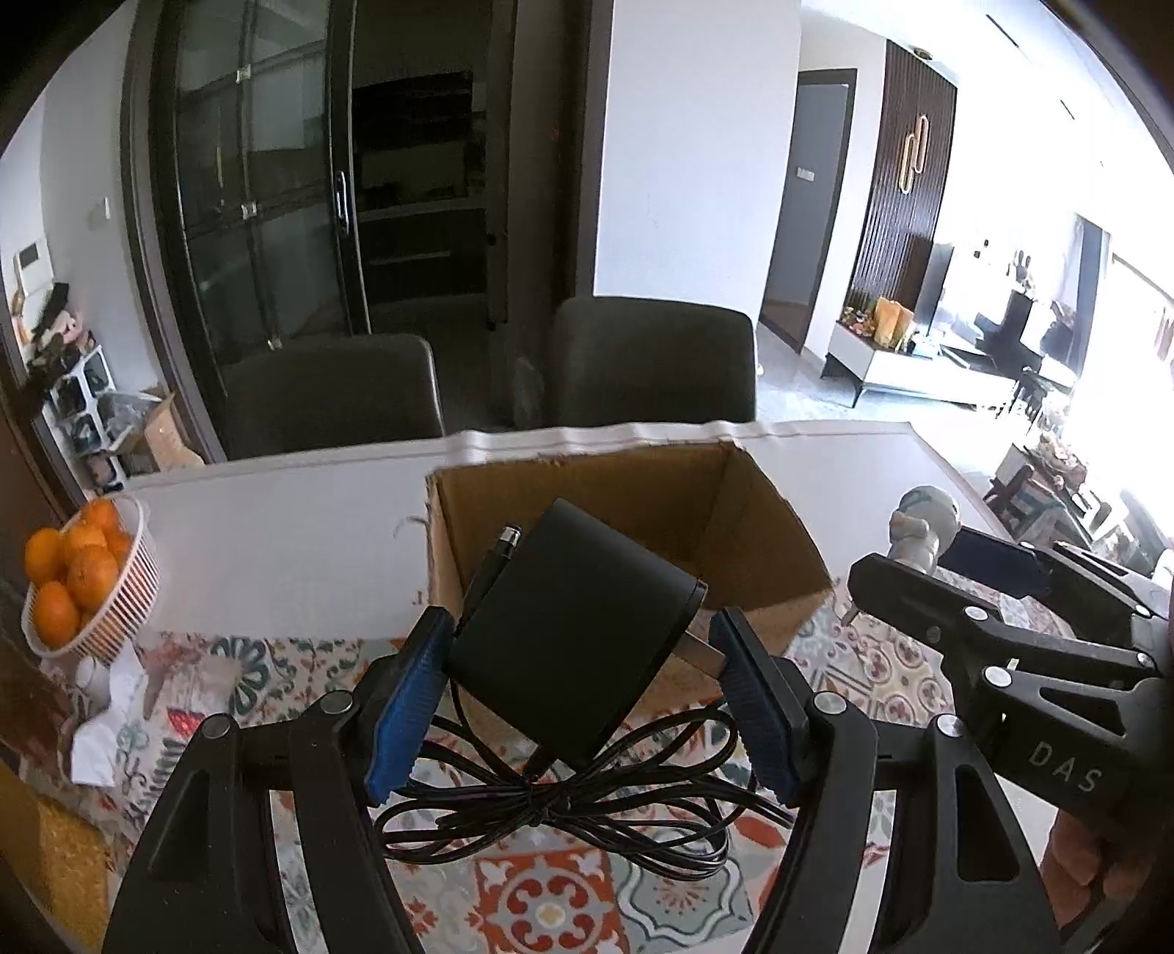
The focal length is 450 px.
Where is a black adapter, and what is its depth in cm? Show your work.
Location: (572, 630)
Edge pixels: (496, 579), (649, 683)
Size in the image = sqrt((649 - 496)**2 + (683 - 579)**2) = 185 px
Physical size ~ 4.1 cm
Depth = focal length * physical size / size in the image = 450 * 4.1 / 185 = 10.0 cm
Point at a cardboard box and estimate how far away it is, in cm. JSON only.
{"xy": [698, 505], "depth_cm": 37.7}
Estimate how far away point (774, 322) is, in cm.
316.4
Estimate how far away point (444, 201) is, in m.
2.412
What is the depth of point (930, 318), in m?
2.241
